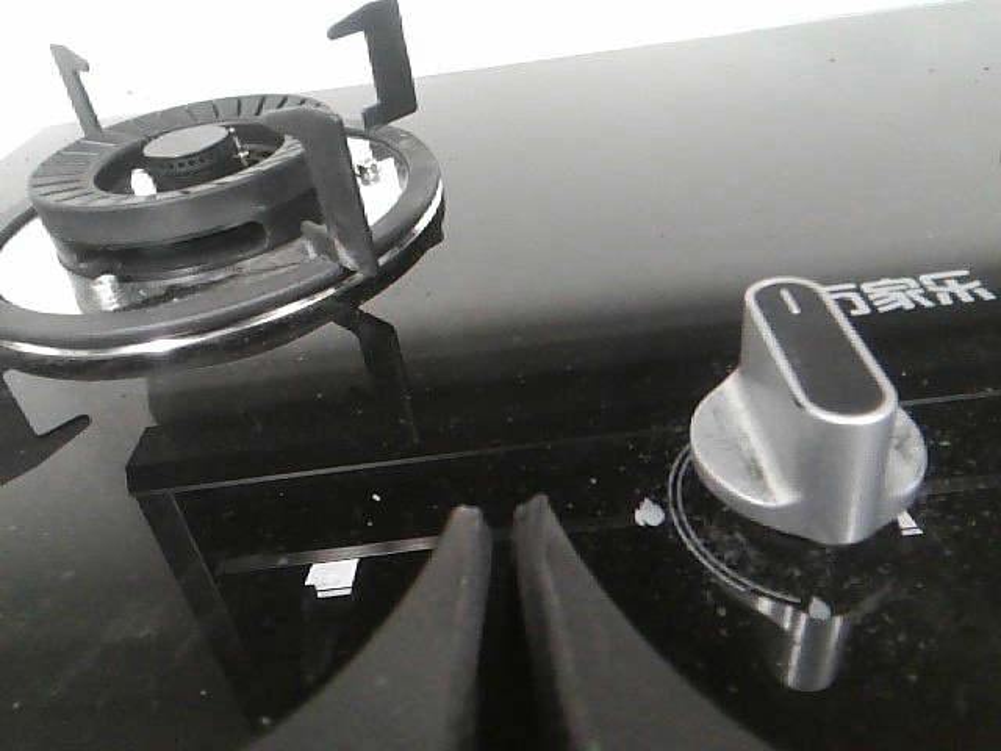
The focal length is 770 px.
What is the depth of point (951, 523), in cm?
15.4
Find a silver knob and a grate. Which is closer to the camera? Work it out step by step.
Silver knob: pixel (812, 415), depth ≈ 12.6 cm
Grate: pixel (338, 191), depth ≈ 23.7 cm
Depths: 12.6 < 23.7
Closer: silver knob
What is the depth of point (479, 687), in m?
0.08
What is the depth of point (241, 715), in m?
0.14
